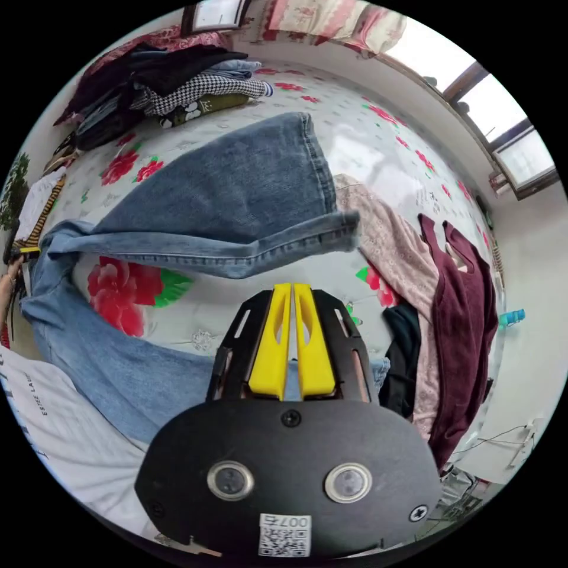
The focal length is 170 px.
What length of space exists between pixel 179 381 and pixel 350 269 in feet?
1.053

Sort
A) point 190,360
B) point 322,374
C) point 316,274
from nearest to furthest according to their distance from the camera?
point 322,374 < point 190,360 < point 316,274

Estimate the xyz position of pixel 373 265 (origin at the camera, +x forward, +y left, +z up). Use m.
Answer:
(0.280, -0.163, 0.045)

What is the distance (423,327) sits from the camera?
0.814ft

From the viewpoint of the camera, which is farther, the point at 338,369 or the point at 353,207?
the point at 353,207

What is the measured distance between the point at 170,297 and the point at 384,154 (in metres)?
0.661

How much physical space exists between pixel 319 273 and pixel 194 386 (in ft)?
0.831

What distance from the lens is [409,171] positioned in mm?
376

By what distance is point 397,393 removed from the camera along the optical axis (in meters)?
0.228

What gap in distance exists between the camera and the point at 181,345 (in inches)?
7.87

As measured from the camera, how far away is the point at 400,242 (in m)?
0.277

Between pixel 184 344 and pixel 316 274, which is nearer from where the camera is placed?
pixel 184 344

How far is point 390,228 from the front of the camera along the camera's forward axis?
279 mm

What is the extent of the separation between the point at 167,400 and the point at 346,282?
341mm

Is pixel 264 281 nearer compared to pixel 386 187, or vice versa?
pixel 264 281

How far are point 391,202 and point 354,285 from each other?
0.254 metres

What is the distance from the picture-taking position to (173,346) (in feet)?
0.646

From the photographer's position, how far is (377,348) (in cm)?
25.9

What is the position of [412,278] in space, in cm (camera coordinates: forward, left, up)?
(27.3, -25.1, 2.3)

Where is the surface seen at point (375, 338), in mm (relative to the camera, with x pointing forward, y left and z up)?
(260, -159, -86)

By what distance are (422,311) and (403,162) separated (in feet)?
1.677

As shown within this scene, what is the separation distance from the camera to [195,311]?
8.31 inches

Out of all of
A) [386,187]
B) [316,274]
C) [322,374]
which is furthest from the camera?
[386,187]
